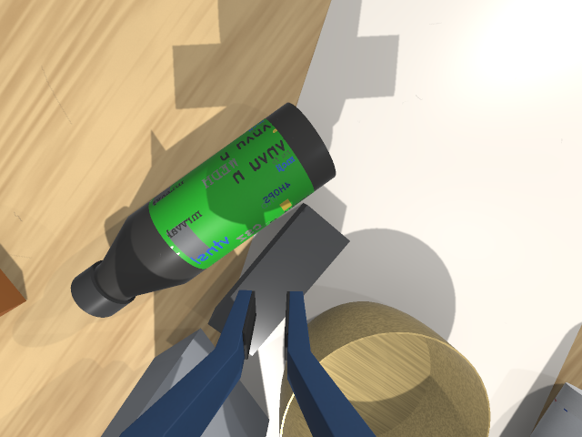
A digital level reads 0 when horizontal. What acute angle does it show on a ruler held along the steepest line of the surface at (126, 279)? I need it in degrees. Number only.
24
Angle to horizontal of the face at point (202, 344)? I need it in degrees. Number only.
76
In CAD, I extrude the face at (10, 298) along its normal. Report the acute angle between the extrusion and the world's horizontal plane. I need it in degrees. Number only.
0
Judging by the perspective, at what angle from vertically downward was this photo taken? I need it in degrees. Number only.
8
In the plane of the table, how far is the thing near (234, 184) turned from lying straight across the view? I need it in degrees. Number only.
35
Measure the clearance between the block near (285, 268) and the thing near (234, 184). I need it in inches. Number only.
0.2
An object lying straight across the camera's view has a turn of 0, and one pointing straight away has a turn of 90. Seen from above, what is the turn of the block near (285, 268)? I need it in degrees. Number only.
50
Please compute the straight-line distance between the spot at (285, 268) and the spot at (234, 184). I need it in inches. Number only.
2.5
